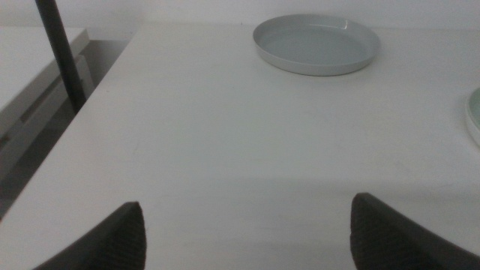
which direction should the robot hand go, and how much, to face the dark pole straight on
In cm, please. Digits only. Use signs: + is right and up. (-20.0, +2.9)
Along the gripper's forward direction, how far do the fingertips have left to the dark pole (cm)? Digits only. 28.5
